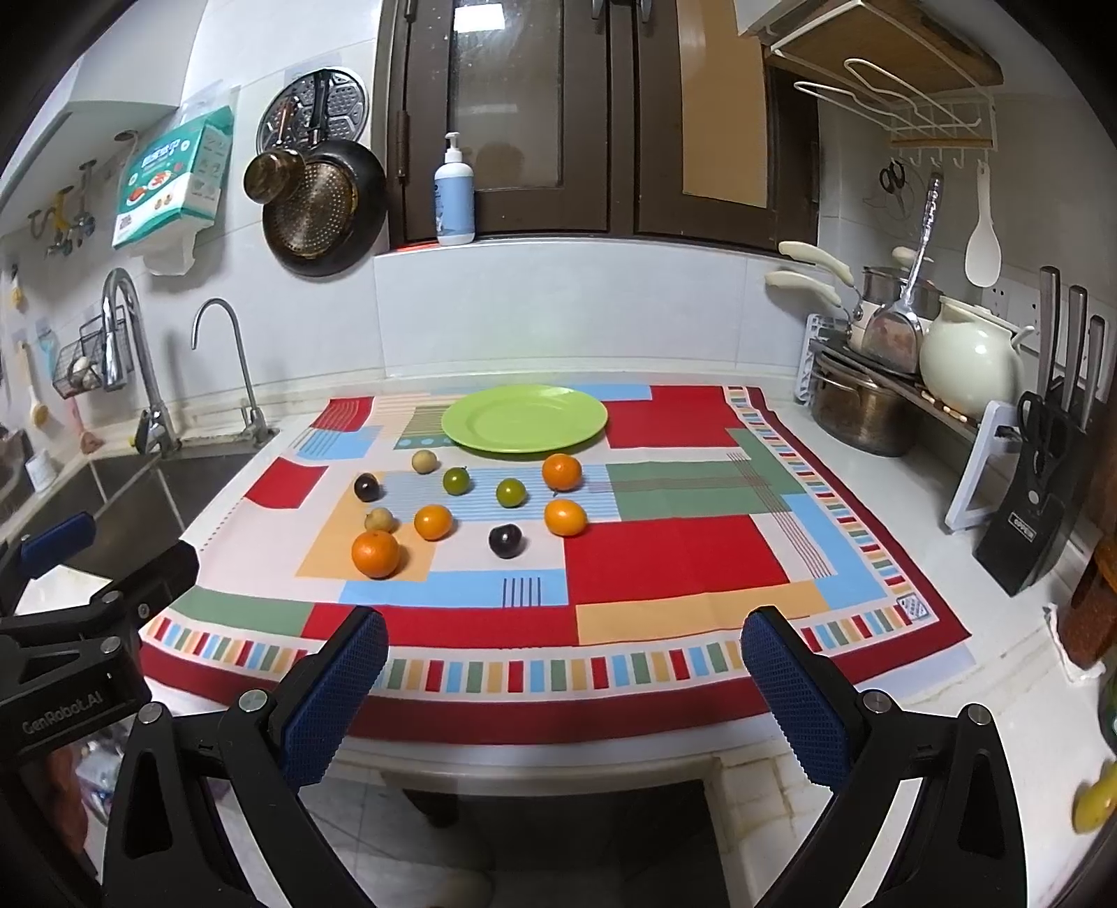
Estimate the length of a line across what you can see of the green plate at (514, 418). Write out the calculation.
True size: about 21.9 cm
Edges: (442, 419), (607, 419)
Size in pixels = 607 - 442 = 165 px
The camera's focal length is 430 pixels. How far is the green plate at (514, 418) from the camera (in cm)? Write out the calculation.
Depth = focal length * true size / size in pixels = 430 * 21.9 / 165 = 57.1 cm
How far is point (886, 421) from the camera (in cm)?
49.6
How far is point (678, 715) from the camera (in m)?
0.226
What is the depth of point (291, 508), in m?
0.408
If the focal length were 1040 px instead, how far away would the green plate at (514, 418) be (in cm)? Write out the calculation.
Depth = focal length * true size / size in pixels = 1040 * 21.9 / 165 = 138.0 cm
